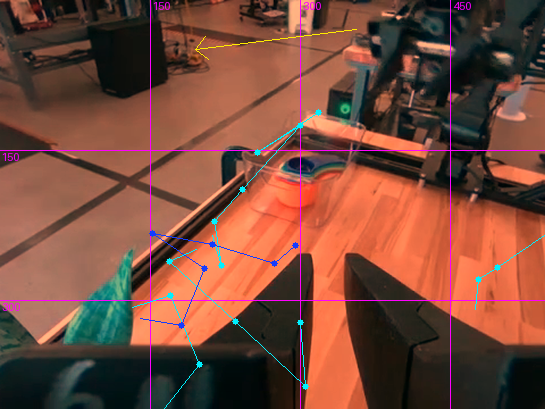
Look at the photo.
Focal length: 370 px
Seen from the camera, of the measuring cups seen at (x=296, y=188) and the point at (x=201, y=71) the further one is the point at (x=201, y=71).
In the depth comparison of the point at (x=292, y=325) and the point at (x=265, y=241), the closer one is the point at (x=292, y=325).
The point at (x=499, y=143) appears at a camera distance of 106.5 in.
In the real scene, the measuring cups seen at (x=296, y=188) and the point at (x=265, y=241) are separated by 4.4 in, point to point.
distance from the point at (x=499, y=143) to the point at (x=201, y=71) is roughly 120.8 in
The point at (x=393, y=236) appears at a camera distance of 24.6 in.
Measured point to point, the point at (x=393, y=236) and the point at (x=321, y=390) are 12.0 in apart.
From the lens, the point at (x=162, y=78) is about 146.7 in away.
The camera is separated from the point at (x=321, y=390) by 16.2 in.
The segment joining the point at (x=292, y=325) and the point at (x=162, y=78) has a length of 158.3 in.
